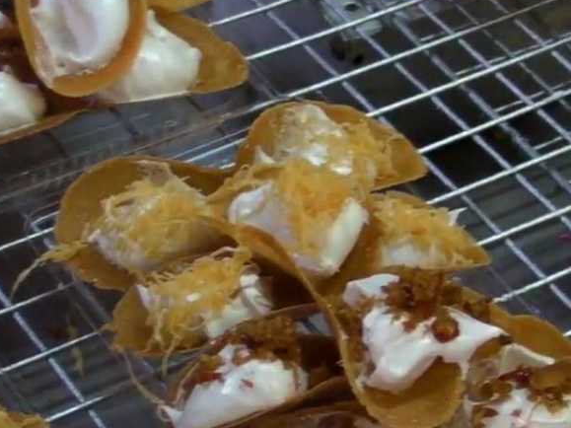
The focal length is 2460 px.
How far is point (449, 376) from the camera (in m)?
0.753
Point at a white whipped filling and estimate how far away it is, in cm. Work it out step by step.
Position in the image: (409, 343)
Edge pixels: (343, 301), (472, 355)
Apparent size = √((472 - 343)² + (355 - 301)²) = 140 px
True size ≈ 4.3 cm
Distance = focal length × true size / apparent size = 2460 × 4.3 / 140 = 75.6 cm
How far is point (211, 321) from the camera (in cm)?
78.0
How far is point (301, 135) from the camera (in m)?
0.838
